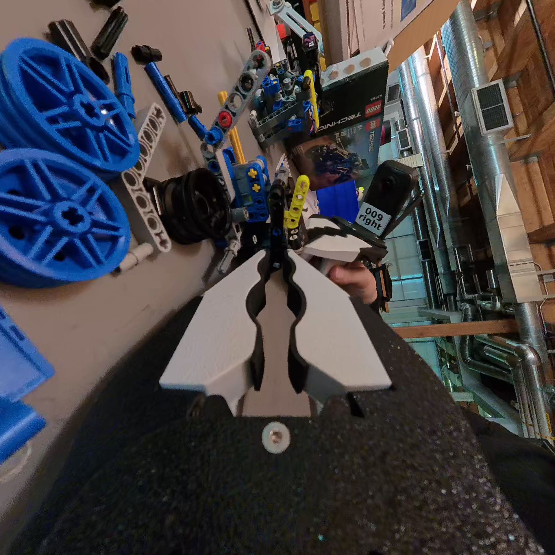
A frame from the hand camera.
The depth of the spot at (304, 123) exceeds that of the spot at (169, 97) by 12.1 centimetres.
From the lens, the spot at (488, 117) is about 304.0 centimetres away.
The range from the camera to the spot at (115, 282) is 7.9 centimetres.
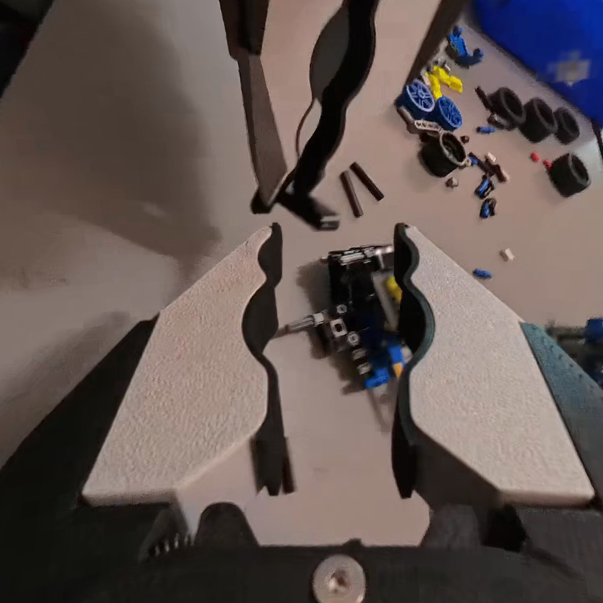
The depth of the spot at (214, 75) exceeds that of the spot at (397, 307) by 3.6 centimetres.
From the lens, the spot at (488, 36) is about 48.7 centimetres away.
The range from the camera to the spot at (350, 162) is 30.4 centimetres.
